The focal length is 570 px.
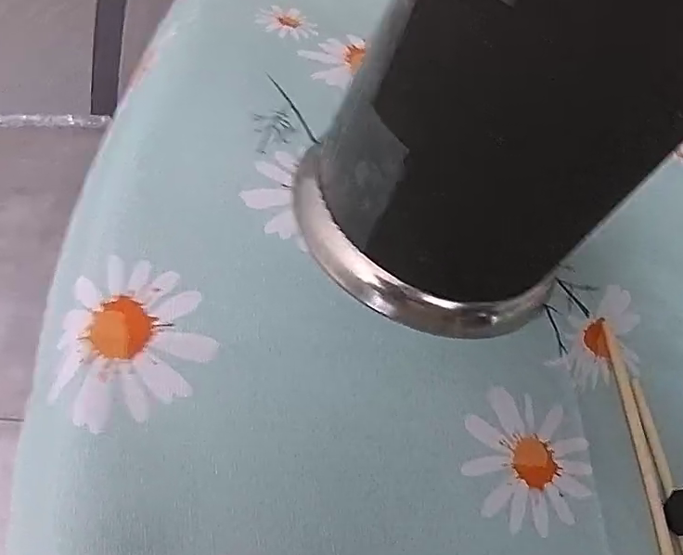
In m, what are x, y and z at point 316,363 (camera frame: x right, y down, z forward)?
(-0.008, 0.028, 0.190)

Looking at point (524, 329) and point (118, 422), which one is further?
point (524, 329)

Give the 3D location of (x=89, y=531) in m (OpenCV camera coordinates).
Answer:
(-0.074, 0.065, 0.139)

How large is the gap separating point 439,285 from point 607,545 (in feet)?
0.377

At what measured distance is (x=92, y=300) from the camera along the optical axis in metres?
0.181

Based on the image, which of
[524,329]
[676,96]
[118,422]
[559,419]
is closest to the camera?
[676,96]

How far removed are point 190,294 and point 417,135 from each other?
0.090 metres

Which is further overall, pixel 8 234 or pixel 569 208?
pixel 8 234

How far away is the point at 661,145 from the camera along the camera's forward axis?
5.89 inches

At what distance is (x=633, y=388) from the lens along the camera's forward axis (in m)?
0.224

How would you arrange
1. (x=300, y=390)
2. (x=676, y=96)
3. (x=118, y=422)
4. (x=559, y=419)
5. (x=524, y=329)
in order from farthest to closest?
(x=524, y=329), (x=559, y=419), (x=300, y=390), (x=118, y=422), (x=676, y=96)

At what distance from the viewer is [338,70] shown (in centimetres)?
29.0

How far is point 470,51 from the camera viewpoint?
0.142m

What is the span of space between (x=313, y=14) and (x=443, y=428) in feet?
0.836

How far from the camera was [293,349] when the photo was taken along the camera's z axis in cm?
19.0

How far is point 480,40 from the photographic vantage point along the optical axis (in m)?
0.138

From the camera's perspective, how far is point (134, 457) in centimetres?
15.5

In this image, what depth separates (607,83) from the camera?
0.423 ft

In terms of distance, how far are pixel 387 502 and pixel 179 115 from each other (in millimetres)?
182

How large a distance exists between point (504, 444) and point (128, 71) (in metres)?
1.403

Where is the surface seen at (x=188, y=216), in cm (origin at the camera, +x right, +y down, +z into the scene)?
(-5.7, -2.4, 21.0)

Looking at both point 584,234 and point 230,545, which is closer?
point 230,545

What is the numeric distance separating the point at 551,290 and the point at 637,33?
0.144m
